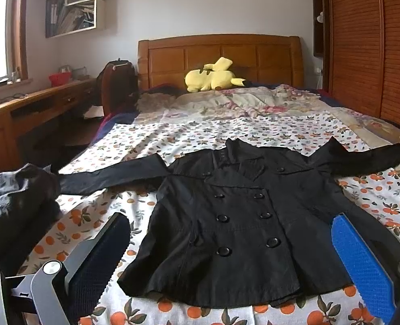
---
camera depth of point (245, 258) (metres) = 0.42
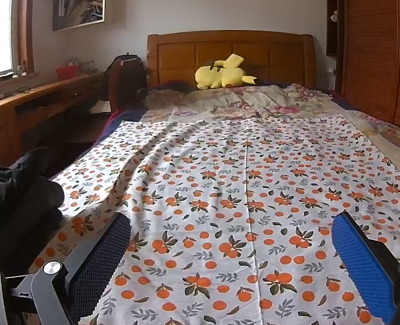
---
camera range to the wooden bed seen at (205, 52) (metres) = 2.00
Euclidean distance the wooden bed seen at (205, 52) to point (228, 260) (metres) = 1.93
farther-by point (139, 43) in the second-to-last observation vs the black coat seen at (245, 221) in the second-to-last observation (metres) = 1.54
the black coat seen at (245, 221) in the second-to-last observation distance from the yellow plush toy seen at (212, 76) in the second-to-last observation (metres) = 1.65
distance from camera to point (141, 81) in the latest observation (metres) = 1.92
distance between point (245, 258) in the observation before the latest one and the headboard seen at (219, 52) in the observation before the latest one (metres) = 1.99
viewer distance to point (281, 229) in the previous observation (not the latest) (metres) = 0.46
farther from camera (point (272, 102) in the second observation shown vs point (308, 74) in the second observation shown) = point (308, 74) in the second observation shown
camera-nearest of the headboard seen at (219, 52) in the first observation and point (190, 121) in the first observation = point (190, 121) in the first observation
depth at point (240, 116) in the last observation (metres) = 1.35
